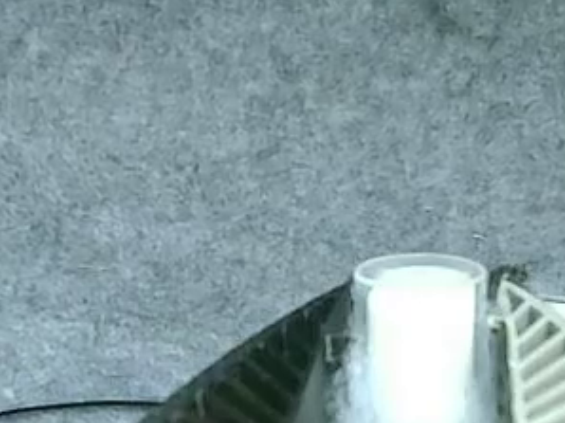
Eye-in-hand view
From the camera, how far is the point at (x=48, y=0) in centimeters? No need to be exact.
27
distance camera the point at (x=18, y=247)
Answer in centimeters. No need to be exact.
28
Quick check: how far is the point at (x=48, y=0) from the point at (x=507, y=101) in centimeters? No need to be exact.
14
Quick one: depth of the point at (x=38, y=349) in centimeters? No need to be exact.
28
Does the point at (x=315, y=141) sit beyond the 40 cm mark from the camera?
no
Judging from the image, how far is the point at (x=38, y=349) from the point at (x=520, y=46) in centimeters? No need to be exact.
17
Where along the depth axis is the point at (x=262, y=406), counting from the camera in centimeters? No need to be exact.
11
